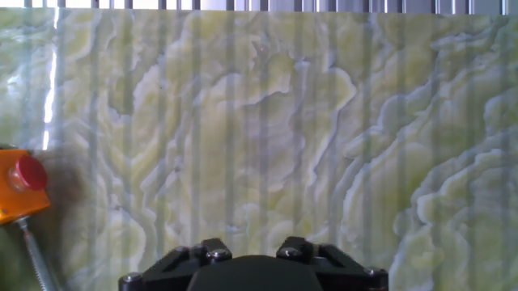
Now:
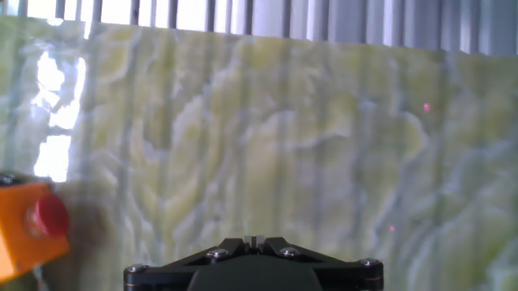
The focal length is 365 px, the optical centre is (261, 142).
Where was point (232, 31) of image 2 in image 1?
[182, 8]
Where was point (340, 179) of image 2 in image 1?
[282, 130]
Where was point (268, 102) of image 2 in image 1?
[217, 67]
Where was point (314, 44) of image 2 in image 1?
[255, 15]
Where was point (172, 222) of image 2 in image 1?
[139, 177]
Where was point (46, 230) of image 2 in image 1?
[27, 185]
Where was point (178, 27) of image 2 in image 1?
[134, 7]
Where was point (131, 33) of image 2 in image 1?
[92, 15]
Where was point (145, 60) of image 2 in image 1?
[106, 37]
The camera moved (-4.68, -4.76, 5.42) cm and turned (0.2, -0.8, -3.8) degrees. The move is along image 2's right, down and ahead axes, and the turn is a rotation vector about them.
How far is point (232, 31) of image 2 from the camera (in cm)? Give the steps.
In image 1: (182, 8)
Lens distortion: small
With the camera's turn undone = (182, 8) rotated by (-0.2, 0.8, 3.8) degrees = (196, 5)
Disparity in x = 196 − 232 = -36 px
Pixels from centre = 196 − 261 = -65 px
Depth = (focal length × move right − pixels from centre × move ahead) / disparity = (365 × (-4.68) − (-65) × 5.42) / (-36) = (-1708.2 − (-352.3)) / (-36) = -1355.9 / (-36) = 37.7 cm
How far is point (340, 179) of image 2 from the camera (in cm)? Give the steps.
In image 1: (282, 130)
Lens distortion: small
With the camera's turn undone = (282, 130) rotated by (-0.2, 0.8, 3.8) degrees = (288, 133)
Disparity in x = 288 − 340 = -52 px
Pixels from centre = 288 − 261 = 27 px
Depth = (focal length × move right − pixels from centre × move ahead) / disparity = (365 × (-4.68) − 27 × 5.42) / (-52) = (-1708.2 − 146.34) / (-52) = -1854.54 / (-52) = 35.7 cm
